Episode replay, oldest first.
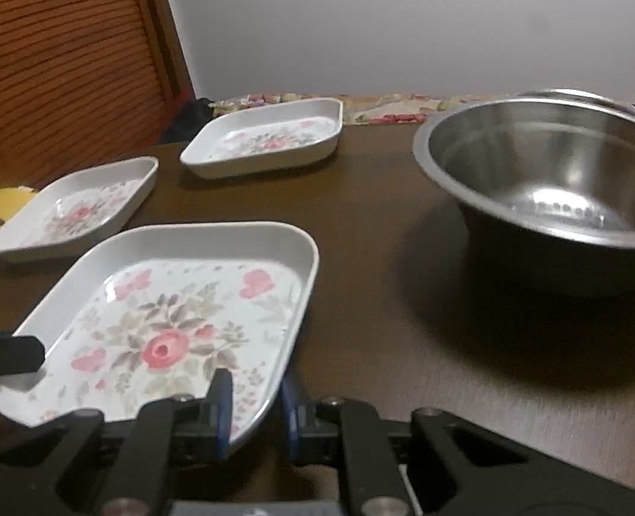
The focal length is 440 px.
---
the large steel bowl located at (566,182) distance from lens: 10.2 inches
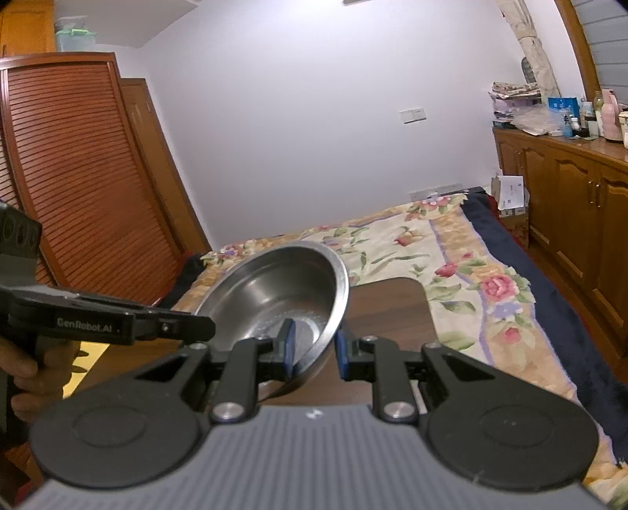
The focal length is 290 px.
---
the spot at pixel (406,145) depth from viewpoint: 75.1 inches
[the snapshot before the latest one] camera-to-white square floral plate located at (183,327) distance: 7.2 inches
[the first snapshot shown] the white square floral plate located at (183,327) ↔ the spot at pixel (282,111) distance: 13.5 inches
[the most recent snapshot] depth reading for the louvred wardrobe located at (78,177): 34.9 inches
